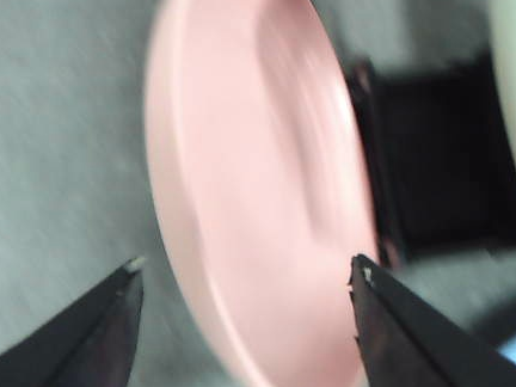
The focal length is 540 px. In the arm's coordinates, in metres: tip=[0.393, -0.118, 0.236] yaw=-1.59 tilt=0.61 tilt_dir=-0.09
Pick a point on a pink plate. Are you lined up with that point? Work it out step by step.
Pink plate: pixel (252, 216)
Going straight down, the gripper lands at: (234, 280)
Error right in the picture ≈ 0.006 m
Error up in the picture ≈ 0.028 m
Picture right, in the arm's axes = (cos(yaw), sin(yaw)) = (cos(-1.59), sin(-1.59)) = (-0.019, -1.000)
Picture up, in the arm's axes = (-sin(yaw), cos(yaw)) = (1.000, -0.019)
Move = error right × picture right + error up × picture up = 0.006 × (-0.019, -1.000) + 0.028 × (1.000, -0.019) = (0.028, -0.007) m
Goal = tip + move = (0.393, -0.118) + (0.028, -0.007) = (0.421, -0.125) m
Distance to move = √(0.028² + (-0.007)²) = 0.029 m
Lined up (within 0.02 m)? 0.029 ≥ 0.02, so no
